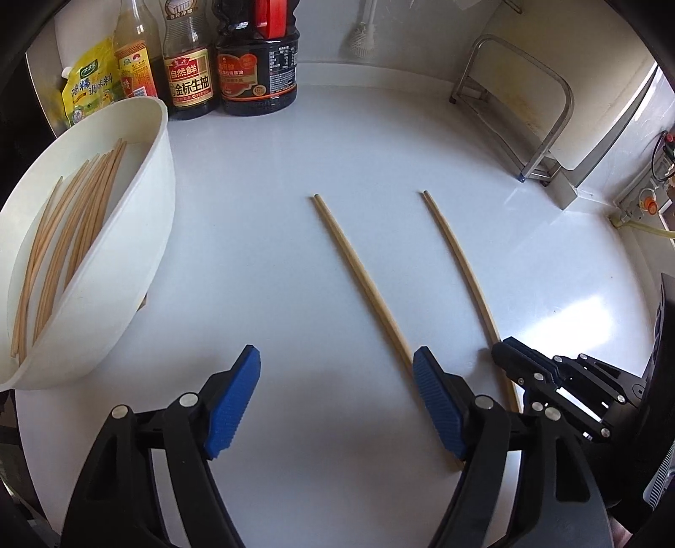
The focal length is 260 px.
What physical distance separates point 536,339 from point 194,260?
0.29 m

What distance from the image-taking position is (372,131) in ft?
0.86

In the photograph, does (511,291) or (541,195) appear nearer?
(511,291)

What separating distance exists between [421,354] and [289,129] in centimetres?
26.2

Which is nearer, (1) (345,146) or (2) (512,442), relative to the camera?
(2) (512,442)

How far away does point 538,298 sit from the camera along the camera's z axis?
0.19m

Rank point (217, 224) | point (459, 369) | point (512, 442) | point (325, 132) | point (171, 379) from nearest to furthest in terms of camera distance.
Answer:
point (512, 442) → point (171, 379) → point (459, 369) → point (217, 224) → point (325, 132)

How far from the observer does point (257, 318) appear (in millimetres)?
158

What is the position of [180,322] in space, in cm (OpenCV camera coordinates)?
(-10.5, 2.7, 14.9)

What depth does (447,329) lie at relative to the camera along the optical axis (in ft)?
0.56

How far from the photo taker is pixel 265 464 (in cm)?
12.0

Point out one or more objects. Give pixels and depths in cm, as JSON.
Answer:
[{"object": "white basin", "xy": [139, 261], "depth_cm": 12.1}]

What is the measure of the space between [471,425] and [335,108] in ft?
1.14

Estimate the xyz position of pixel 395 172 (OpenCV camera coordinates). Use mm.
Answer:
(58, -108, 233)

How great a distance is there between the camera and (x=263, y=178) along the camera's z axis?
0.21 m

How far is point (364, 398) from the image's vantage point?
14.5cm

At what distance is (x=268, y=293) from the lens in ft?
0.55

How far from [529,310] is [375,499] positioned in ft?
0.65
